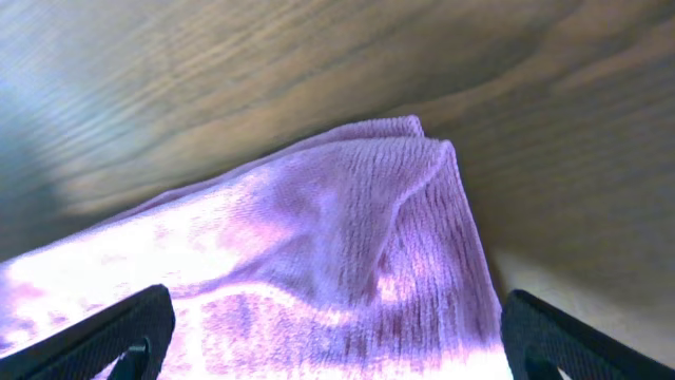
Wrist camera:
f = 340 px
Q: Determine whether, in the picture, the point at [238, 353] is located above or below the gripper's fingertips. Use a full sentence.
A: In the picture, the point at [238, 353] is below the gripper's fingertips.
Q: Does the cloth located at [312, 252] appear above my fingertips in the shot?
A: Yes.
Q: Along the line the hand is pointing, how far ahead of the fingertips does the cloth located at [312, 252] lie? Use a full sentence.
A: Counting only the direction the gripper points, the cloth is ahead of the jaw tips by 4.1 cm.
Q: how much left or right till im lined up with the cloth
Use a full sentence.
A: To be in line with the cloth, the fingertips should slide 0.9 cm left.
